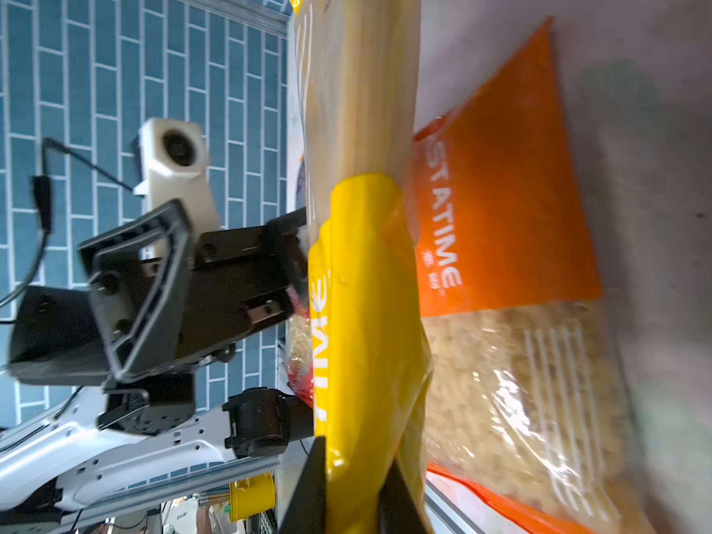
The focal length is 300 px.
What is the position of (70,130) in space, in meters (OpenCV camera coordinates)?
(-0.545, -0.243, 0.567)

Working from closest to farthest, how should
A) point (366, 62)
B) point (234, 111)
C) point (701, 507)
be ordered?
point (366, 62) < point (701, 507) < point (234, 111)

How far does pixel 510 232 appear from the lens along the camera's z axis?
0.573 ft

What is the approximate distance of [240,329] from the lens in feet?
0.54

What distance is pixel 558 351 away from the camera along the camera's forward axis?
159 mm

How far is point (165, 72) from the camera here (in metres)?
0.64

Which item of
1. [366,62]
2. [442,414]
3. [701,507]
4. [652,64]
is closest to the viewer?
[366,62]

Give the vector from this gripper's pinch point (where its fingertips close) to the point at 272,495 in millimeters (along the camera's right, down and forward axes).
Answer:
(-226, 530, 702)

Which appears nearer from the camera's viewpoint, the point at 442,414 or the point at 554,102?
the point at 554,102

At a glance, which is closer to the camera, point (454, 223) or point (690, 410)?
point (690, 410)

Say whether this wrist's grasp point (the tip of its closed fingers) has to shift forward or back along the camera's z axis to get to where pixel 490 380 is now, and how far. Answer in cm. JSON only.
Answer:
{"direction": "forward", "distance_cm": 9.1}

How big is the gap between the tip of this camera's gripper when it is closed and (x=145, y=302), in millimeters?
91

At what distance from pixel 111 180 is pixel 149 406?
550mm

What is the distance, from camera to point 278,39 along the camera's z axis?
0.76 m

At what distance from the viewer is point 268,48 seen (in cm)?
74.5

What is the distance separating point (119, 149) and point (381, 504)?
30.55 inches

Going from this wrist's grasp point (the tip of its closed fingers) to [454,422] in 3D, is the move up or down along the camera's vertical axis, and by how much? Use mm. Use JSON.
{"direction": "down", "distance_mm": 48}

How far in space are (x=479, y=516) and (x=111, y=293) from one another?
0.934ft

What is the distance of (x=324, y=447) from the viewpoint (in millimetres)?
80

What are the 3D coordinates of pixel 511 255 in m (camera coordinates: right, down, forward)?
(0.088, -0.006, 0.174)

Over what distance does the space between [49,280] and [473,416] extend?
753 mm

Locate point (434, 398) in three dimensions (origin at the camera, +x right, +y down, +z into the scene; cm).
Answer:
(6.0, 9.4, 22.9)

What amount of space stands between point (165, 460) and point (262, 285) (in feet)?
1.05

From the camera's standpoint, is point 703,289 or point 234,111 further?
point 234,111

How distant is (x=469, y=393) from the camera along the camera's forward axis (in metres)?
0.20

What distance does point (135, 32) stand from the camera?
0.62 metres

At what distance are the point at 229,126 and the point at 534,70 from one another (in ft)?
2.26
